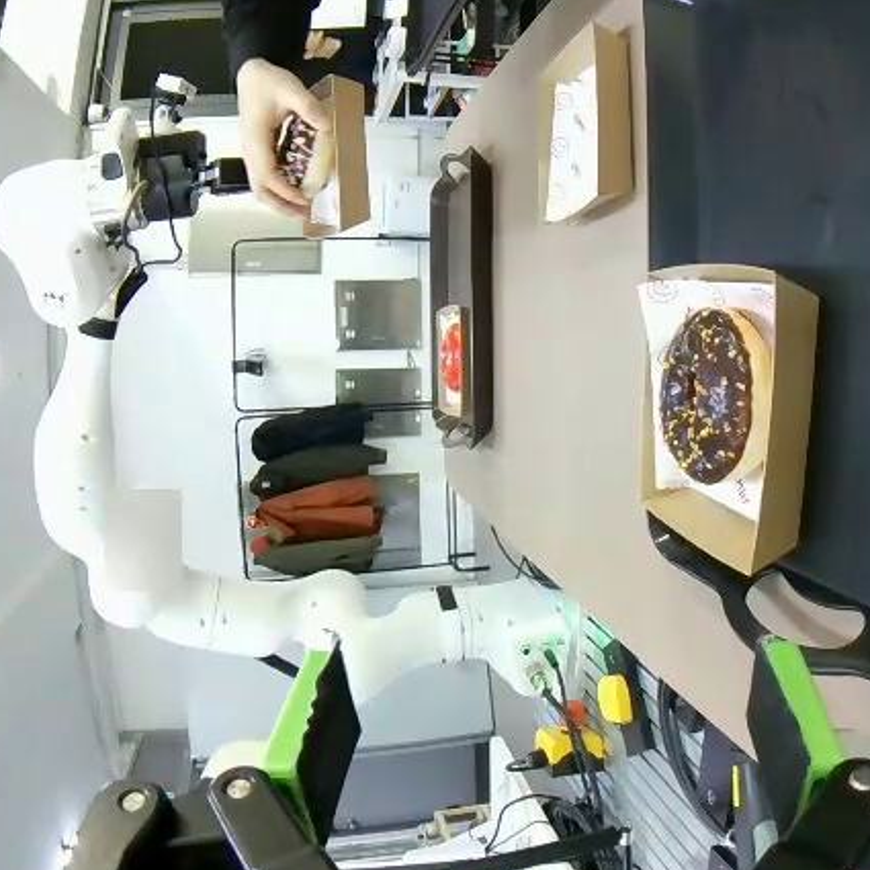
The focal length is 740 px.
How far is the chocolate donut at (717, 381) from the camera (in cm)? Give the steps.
Real size ≈ 9.0 cm
Edge pixels: (708, 484), (721, 311)
Size in pixels = √((721 − 708)² + (484 − 311)²) = 173 px
Depth = focal length × real size / size in pixels = 740 × 9.0 / 173 = 38.5 cm
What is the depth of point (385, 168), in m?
3.93
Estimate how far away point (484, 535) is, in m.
4.42
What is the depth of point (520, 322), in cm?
80.3
